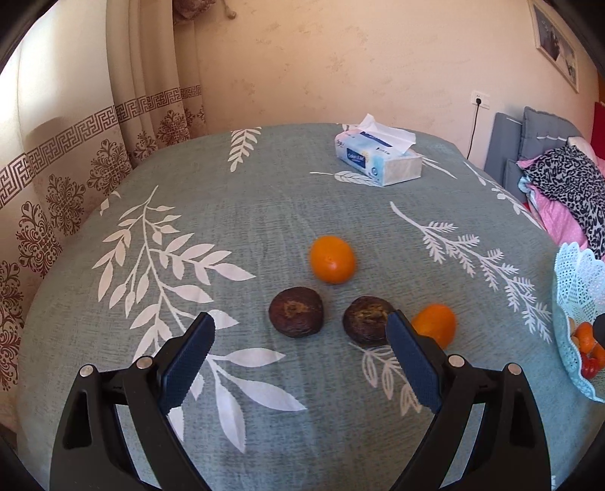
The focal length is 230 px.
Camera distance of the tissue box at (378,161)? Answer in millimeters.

That's 296 mm.

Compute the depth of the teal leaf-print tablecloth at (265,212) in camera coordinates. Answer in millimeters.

275 mm from the camera.

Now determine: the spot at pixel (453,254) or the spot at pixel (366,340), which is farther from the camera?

The more distant is the spot at pixel (453,254).

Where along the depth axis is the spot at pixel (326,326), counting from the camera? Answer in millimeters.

It's 171 mm away.

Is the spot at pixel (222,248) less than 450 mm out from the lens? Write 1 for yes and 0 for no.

1

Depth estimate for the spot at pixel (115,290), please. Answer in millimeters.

I'd estimate 188 mm.

